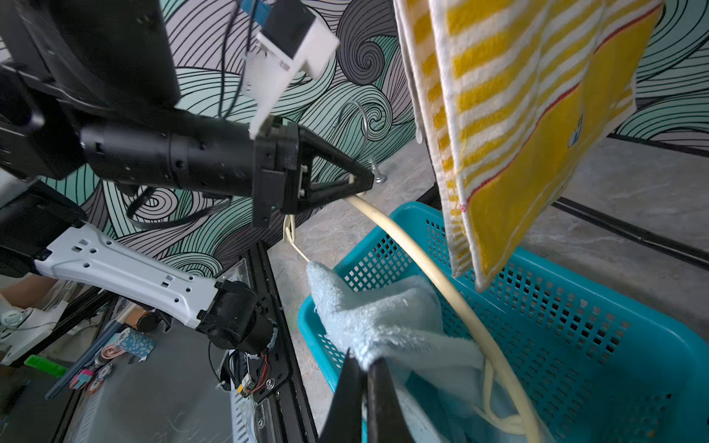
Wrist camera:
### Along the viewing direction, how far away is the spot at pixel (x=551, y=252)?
38.9 centimeters

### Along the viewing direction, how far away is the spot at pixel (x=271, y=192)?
18.0 centimeters

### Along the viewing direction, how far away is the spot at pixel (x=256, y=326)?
43.7 centimeters

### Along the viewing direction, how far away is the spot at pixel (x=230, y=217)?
65.7 centimeters

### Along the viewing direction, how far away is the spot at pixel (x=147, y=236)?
58.1 centimeters

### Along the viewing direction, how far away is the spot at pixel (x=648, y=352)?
22.4 centimeters

